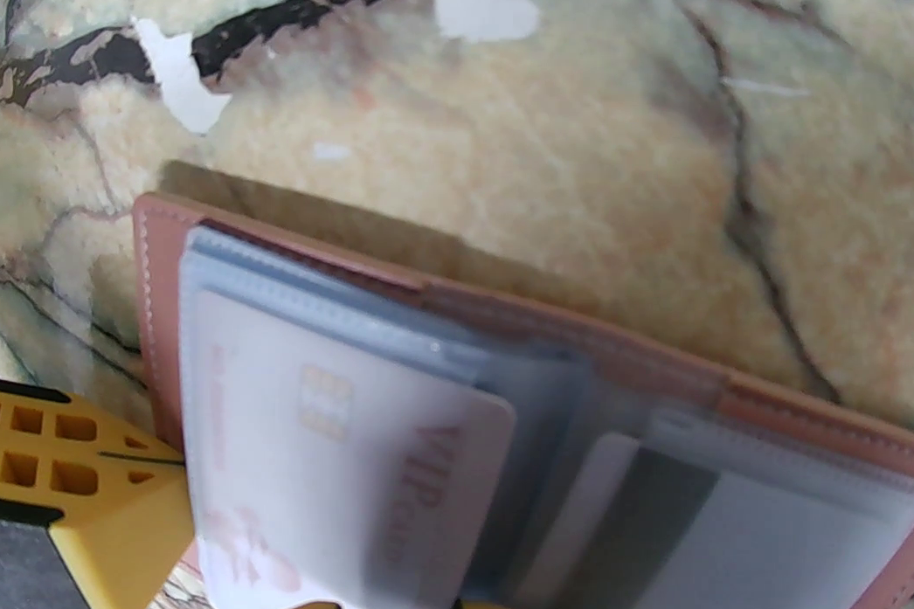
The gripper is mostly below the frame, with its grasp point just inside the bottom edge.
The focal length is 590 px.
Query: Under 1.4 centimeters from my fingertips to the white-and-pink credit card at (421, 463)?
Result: nope
